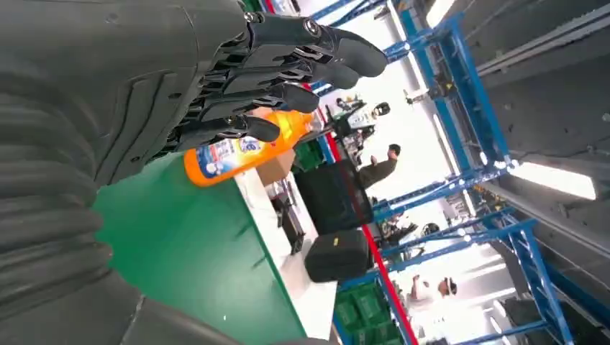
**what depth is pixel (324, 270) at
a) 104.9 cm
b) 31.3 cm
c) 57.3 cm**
a) 104.9 cm

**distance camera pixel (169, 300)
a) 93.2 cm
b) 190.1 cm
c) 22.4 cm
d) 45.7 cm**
d) 45.7 cm

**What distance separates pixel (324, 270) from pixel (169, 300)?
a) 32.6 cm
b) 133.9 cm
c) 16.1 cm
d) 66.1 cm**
d) 66.1 cm

